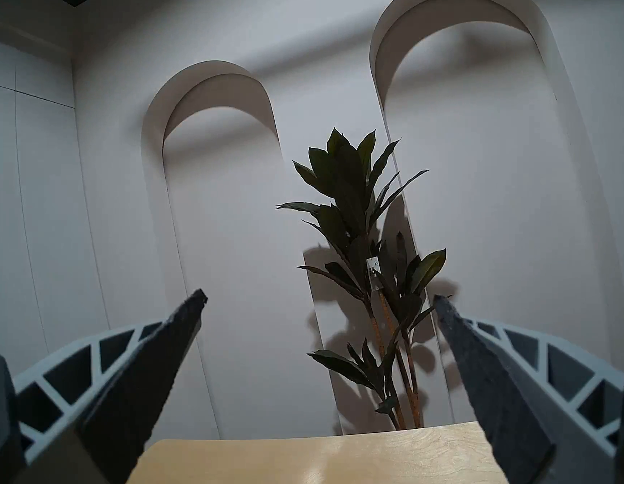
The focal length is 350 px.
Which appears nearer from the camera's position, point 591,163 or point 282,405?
point 591,163

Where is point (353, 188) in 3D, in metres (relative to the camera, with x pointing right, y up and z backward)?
(0.146, 0.191, -1.242)

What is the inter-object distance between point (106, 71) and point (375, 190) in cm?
172.5

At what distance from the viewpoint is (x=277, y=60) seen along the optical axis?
1604mm

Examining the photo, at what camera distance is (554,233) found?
1.459m

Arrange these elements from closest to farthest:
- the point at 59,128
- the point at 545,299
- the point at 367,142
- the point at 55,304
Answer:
1. the point at 367,142
2. the point at 545,299
3. the point at 55,304
4. the point at 59,128

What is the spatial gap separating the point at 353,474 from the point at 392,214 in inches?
42.61

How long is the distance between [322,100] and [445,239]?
0.861 metres

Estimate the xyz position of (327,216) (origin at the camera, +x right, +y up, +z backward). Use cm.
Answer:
(5.6, 9.1, -128.0)

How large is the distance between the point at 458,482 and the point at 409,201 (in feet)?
4.333

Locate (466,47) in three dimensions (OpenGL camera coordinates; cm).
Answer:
(73.8, 92.4, -152.7)

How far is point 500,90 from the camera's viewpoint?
4.900ft

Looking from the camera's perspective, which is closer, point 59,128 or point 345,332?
point 345,332

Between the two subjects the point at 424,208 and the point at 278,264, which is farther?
the point at 278,264

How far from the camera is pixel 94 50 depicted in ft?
6.296

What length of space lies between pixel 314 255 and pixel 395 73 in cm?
97.3

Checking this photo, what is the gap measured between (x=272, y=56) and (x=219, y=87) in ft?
1.440

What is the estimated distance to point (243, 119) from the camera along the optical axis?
186.1 centimetres

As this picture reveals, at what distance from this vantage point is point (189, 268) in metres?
1.991

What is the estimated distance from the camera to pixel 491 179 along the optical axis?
1.532 metres

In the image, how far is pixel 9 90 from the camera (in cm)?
150.6

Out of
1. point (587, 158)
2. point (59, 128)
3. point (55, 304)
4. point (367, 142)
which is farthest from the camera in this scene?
point (59, 128)

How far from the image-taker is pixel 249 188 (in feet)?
6.117
